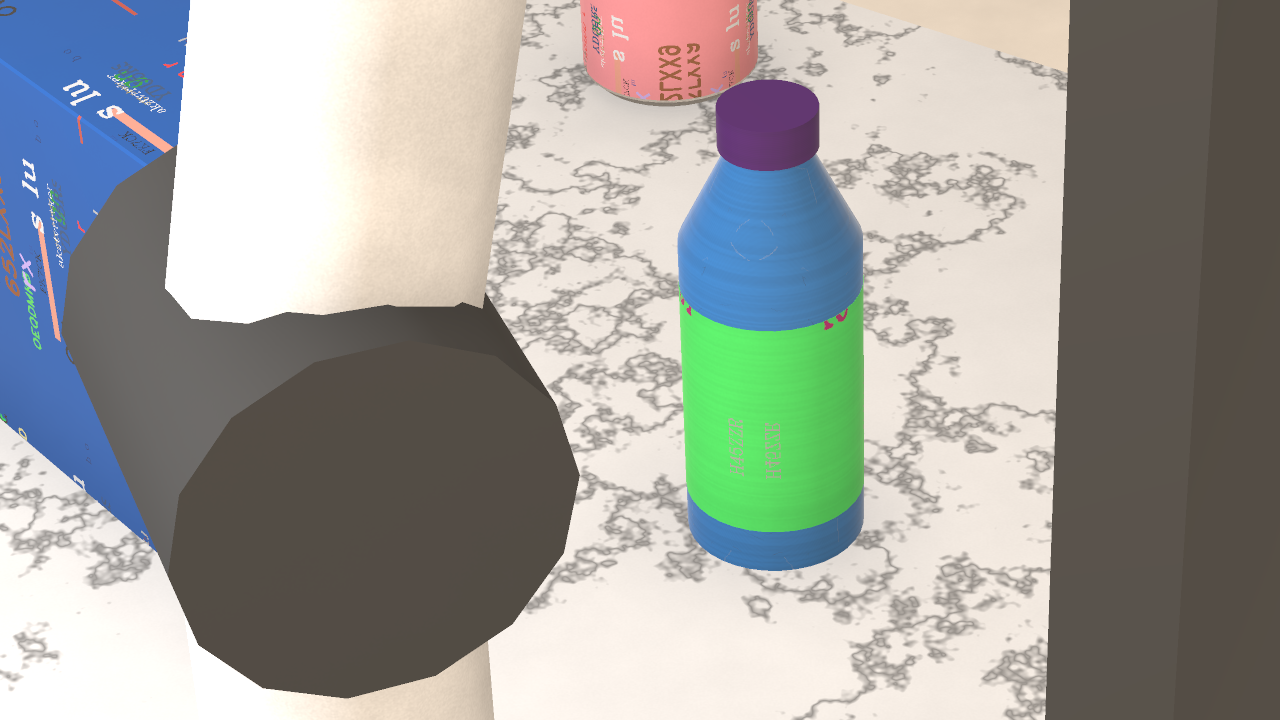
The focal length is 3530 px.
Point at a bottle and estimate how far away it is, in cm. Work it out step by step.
Location: (772, 340)
Endpoints: (766, 79), (777, 570)
Size in pixels = √((777 − 766)² + (570 − 79)²) = 491 px
Actual size ≈ 15.5 cm
Distance = focal length × actual size / size in pixels = 3530 × 15.5 / 491 = 111.4 cm
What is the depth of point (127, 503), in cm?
110.5
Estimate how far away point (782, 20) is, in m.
1.37
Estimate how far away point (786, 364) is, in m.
1.04
